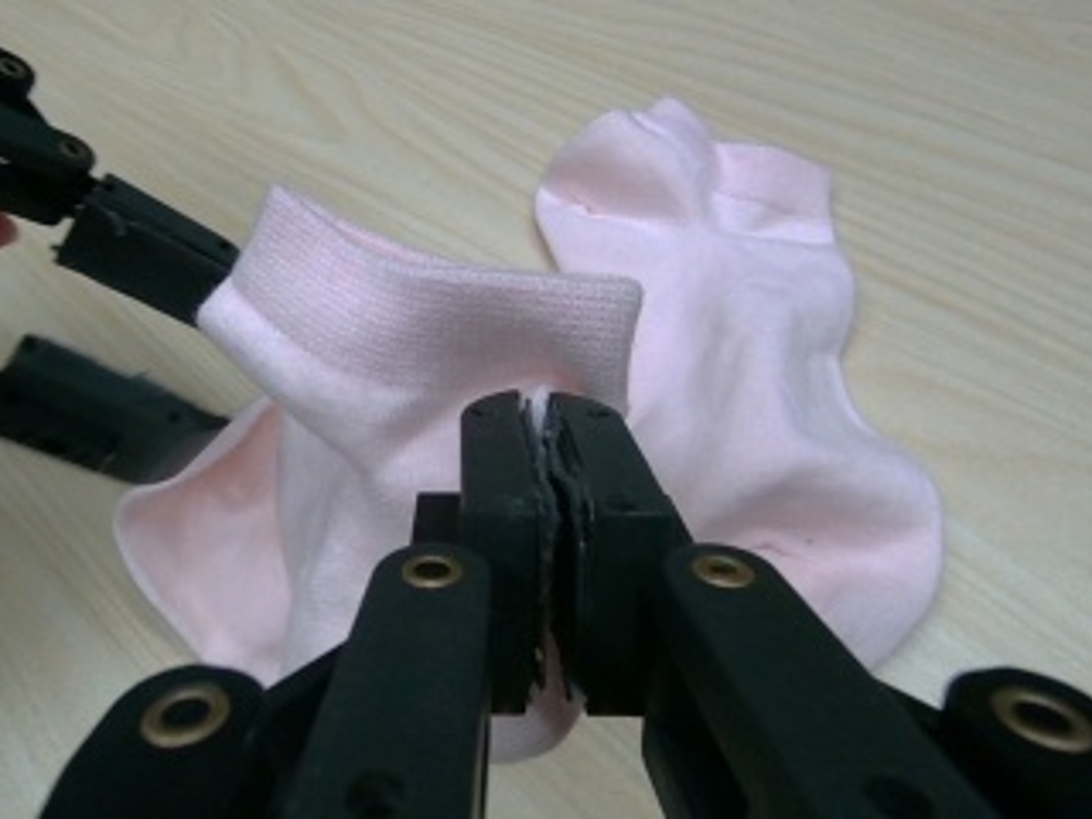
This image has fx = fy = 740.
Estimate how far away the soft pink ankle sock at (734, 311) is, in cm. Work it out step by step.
Actual size ≈ 16.5 cm
Edge pixels: (644, 113), (889, 650)
Apparent size = √((889 − 644)² + (650 − 113)²) = 590 px
Distance from the camera = focal length × actual size ÷ apparent size = 740 × 16.5 ÷ 590 = 20.7 cm
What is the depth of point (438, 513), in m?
0.089
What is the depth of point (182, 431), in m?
0.151
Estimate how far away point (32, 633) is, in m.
0.191
